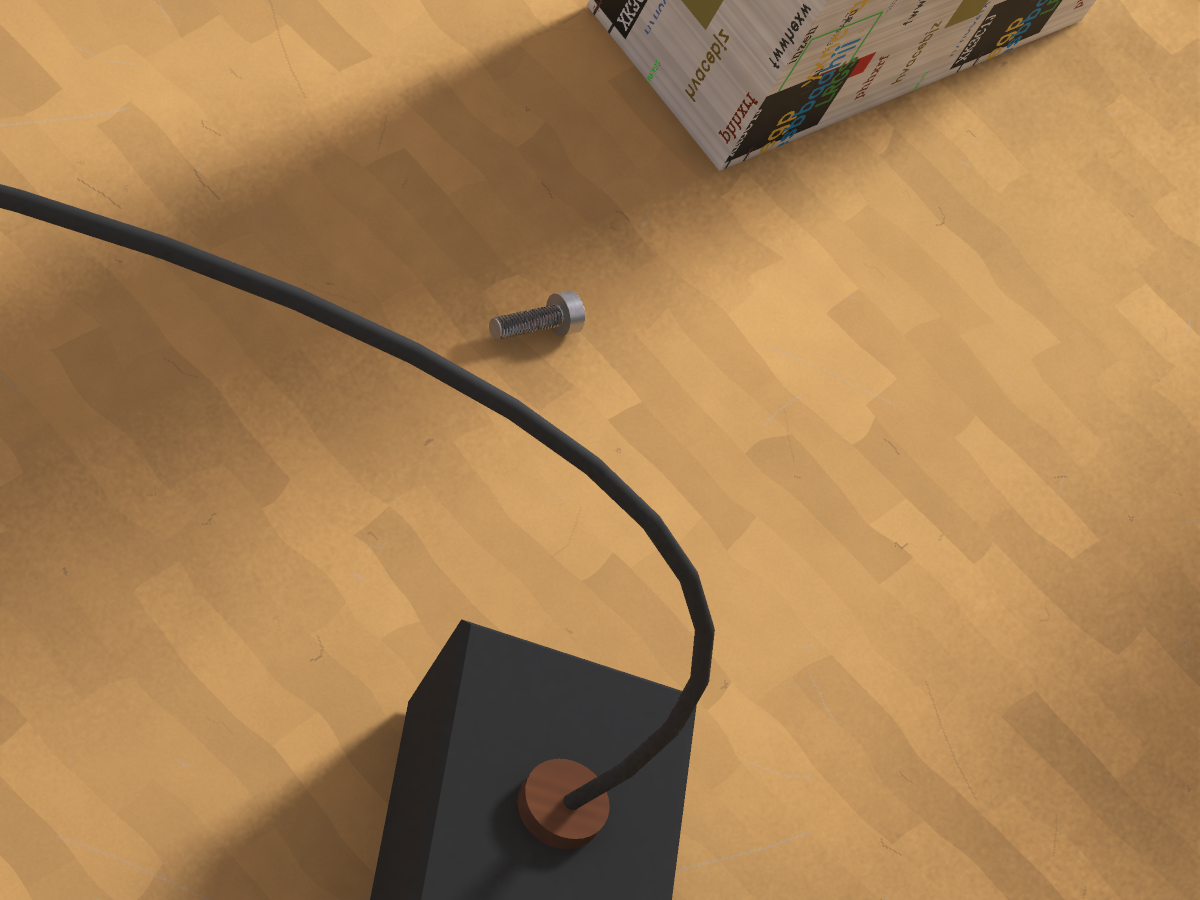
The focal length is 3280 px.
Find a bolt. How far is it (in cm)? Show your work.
Position in the image: (552, 316)
Edge pixels: (489, 328), (584, 309)
Apparent size = √((584 − 489)² + (328 − 309)²) = 97 px
Actual size ≈ 2.6 cm
Distance = focal length × actual size / apparent size = 3280 × 2.6 / 97 = 87.9 cm
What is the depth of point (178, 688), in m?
0.76
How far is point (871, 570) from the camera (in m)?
0.85
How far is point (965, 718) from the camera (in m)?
0.84
